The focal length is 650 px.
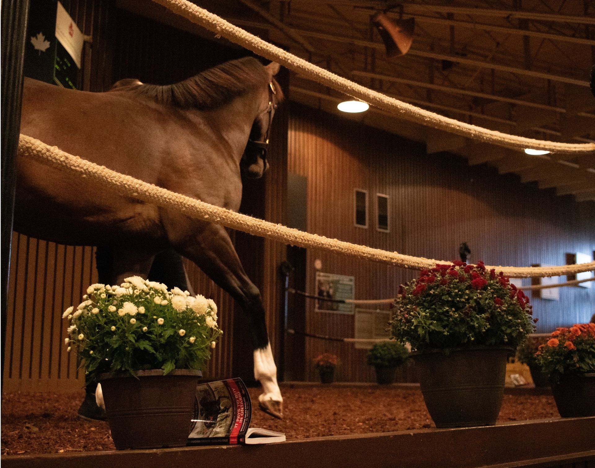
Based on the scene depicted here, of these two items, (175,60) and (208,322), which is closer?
(208,322)

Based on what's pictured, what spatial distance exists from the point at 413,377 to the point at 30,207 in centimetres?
971

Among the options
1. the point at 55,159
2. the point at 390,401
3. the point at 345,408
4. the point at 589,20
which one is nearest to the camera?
the point at 55,159

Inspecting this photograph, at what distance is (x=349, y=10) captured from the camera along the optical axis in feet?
24.5

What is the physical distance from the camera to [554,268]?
8.18 ft

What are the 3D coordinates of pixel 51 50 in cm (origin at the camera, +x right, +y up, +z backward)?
(-149, 112, -392)

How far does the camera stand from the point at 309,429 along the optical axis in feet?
7.23

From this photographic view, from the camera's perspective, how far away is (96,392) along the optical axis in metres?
2.02

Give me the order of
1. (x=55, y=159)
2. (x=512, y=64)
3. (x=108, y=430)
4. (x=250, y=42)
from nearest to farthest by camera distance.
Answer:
(x=55, y=159)
(x=250, y=42)
(x=108, y=430)
(x=512, y=64)

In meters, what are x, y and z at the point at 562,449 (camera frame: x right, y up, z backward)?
(0.81, -0.66, -1.98)

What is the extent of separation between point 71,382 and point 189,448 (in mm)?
4522

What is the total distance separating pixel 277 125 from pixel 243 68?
15.7 ft

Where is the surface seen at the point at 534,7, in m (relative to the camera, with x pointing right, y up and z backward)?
(2.57, 2.45, -7.01)

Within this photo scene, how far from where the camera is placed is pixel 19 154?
109 cm

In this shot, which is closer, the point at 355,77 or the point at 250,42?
the point at 250,42

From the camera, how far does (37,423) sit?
2340mm

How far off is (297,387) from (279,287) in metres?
1.71

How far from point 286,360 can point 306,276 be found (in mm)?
1336

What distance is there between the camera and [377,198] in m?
10.9

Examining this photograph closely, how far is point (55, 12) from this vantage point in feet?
13.2

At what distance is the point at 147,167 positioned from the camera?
220 centimetres

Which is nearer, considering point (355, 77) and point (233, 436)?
point (233, 436)

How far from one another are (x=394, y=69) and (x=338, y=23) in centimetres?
169
